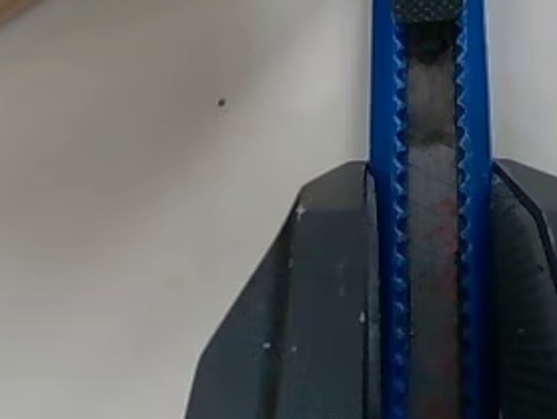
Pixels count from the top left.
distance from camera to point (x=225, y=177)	106 mm
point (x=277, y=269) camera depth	75 mm
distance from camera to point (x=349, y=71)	105 mm
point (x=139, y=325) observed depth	105 mm
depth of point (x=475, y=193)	90 mm
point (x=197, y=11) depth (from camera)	116 mm
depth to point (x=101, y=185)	113 mm
